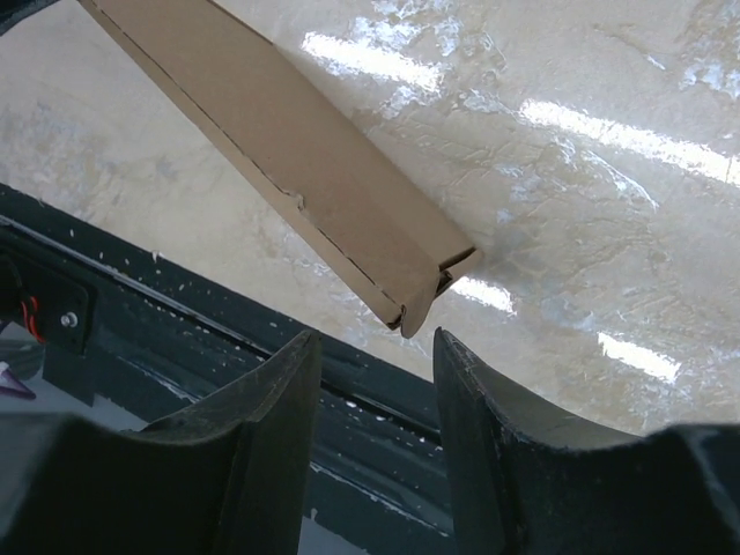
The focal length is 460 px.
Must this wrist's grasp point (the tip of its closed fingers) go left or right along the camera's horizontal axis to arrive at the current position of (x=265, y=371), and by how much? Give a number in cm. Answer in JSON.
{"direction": "left", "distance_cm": 2.5}

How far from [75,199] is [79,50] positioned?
0.121 metres

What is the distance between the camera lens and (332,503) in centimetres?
35.5

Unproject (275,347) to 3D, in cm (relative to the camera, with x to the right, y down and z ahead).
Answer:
(-8.1, 4.9, 35.7)

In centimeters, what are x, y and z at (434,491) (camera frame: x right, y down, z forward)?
(4.0, 15.0, 32.7)

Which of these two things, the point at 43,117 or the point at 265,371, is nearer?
the point at 265,371

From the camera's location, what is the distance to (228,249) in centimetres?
35.1

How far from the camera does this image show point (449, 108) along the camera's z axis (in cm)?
27.8

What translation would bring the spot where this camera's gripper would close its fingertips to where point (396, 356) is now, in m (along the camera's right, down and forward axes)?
(0.013, 0.033, 0.173)

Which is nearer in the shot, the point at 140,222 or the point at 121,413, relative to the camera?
the point at 140,222

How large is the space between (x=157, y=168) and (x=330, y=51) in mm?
167

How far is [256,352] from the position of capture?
14.23 inches

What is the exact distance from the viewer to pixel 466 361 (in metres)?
0.110

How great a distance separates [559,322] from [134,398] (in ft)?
1.185

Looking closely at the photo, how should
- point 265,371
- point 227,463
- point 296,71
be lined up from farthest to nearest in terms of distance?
point 296,71 > point 265,371 > point 227,463

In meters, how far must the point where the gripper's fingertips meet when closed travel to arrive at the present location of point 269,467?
0.073

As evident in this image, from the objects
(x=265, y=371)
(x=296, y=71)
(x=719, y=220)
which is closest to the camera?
(x=265, y=371)

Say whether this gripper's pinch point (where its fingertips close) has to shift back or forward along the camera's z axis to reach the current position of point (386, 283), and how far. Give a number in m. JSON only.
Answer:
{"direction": "forward", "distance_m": 0.019}

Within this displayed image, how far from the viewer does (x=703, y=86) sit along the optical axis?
0.235 metres

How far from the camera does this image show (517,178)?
0.897 feet

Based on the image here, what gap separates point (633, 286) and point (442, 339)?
18.5cm

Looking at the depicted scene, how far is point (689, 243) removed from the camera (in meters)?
0.251

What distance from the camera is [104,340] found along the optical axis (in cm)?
40.5

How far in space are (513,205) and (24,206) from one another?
43.4 cm

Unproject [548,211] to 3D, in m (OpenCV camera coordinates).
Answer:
(0.101, -0.044, 0.271)

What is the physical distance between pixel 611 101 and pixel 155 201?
0.332 meters
